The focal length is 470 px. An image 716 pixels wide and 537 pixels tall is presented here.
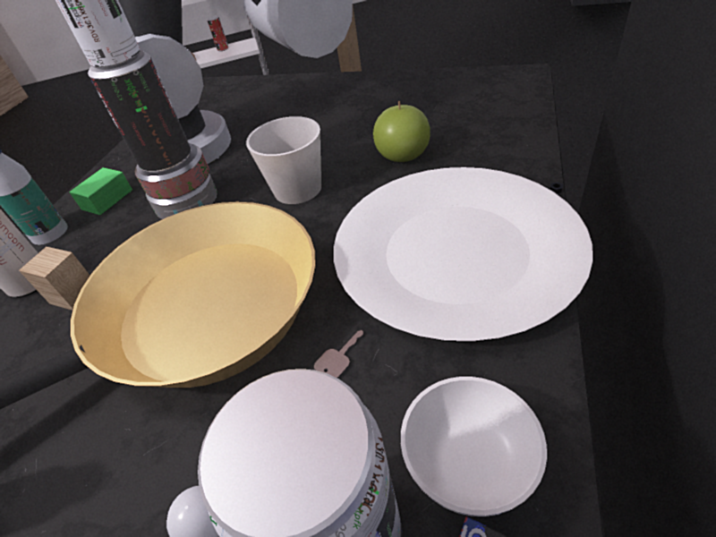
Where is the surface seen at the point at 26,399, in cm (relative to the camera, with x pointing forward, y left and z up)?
(43.8, 31.2, -12.3)

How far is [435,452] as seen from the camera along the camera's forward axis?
34.7 centimetres

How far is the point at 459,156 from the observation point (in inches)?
24.53

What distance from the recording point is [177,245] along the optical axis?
54.3cm

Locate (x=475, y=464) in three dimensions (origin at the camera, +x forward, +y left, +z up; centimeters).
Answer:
(33.7, -8.5, -14.2)

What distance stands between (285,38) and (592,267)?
0.629 m

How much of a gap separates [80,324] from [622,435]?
2.118 feet

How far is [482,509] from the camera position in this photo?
302mm

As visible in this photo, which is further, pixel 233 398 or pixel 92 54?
pixel 92 54

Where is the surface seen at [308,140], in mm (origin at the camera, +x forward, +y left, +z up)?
(601, 64, 166)

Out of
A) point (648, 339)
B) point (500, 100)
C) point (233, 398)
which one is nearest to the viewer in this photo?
point (233, 398)

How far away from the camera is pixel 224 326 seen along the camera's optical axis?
46.3cm

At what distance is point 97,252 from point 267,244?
22.7cm

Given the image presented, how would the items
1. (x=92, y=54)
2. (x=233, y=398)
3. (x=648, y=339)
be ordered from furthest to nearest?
(x=648, y=339)
(x=92, y=54)
(x=233, y=398)

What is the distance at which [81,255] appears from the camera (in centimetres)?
58.3

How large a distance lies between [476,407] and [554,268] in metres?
0.170

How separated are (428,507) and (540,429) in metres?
0.095

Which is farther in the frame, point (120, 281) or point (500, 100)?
point (500, 100)

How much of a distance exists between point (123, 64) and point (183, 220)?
171 millimetres

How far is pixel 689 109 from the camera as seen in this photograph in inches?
18.38

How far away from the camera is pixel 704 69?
439 mm

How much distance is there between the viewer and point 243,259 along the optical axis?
1.739ft

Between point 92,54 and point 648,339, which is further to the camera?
point 648,339
